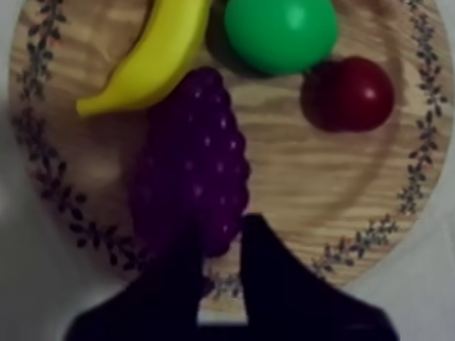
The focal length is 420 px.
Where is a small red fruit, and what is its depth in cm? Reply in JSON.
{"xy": [355, 94], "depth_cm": 24.2}
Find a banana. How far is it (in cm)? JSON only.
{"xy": [157, 30], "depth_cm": 23.5}
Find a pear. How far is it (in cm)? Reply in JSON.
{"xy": [281, 16], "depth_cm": 21.9}
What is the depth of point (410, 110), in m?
0.289
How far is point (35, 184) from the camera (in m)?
0.249
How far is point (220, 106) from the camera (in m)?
0.240
